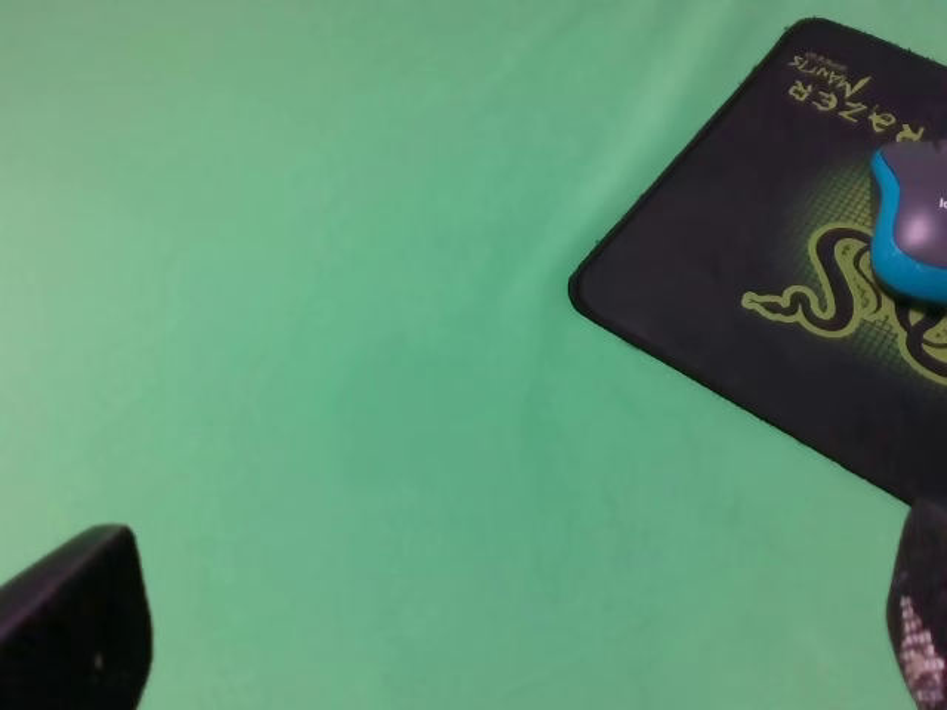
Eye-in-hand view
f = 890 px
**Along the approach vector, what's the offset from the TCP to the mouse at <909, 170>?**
approximately 316 millimetres

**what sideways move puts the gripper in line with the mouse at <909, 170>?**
196 millimetres to the right

